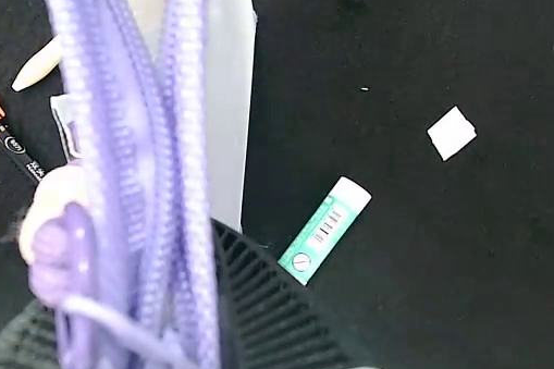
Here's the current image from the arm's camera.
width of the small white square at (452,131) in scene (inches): 0.9
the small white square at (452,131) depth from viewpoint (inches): 11.2
